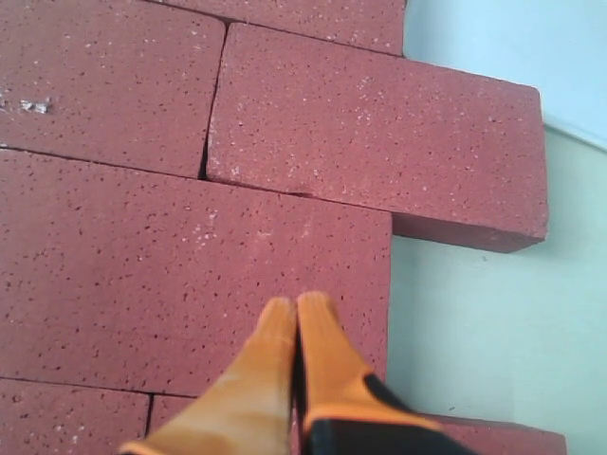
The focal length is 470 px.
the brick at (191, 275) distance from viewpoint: 268 millimetres
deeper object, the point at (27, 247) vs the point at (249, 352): the point at (27, 247)
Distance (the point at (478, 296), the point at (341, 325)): 133 millimetres
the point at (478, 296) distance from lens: 352 millimetres
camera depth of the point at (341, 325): 274 millimetres
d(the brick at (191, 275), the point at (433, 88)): 212 millimetres
